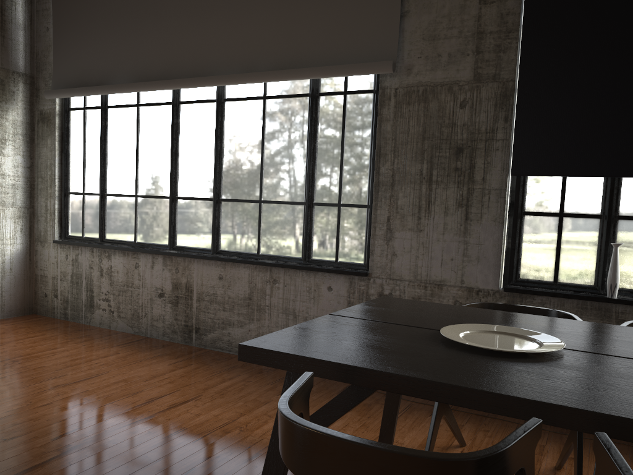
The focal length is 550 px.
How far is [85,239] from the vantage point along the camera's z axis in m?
6.79

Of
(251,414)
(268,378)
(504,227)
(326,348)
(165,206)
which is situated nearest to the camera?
(326,348)

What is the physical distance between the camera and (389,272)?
16.0ft

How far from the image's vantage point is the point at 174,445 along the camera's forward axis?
3.50m

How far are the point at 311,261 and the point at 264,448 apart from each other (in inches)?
85.7

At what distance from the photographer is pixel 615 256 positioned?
13.2ft

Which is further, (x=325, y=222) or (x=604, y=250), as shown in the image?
(x=325, y=222)

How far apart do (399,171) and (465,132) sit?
63 centimetres

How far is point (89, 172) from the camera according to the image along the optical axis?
6708mm

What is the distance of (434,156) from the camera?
4.63 m

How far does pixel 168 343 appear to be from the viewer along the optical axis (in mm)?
6018

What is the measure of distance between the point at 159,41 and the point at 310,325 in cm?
455

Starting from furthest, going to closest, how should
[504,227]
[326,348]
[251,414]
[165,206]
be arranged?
[165,206] > [504,227] > [251,414] > [326,348]

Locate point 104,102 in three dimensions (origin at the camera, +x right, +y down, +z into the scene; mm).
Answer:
(-2515, -1807, 6508)

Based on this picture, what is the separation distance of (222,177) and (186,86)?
992 mm

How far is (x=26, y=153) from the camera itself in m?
6.92

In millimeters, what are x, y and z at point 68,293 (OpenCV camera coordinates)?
(-3095, 478, 6849)

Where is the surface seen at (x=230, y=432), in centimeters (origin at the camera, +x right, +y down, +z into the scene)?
(-59, 121, 376)

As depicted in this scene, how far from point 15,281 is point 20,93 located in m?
2.34

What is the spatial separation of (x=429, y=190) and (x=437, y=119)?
23.4 inches

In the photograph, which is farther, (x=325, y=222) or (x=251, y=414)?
(x=325, y=222)

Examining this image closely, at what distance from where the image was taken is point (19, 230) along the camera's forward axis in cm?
691

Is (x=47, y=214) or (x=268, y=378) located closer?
(x=268, y=378)
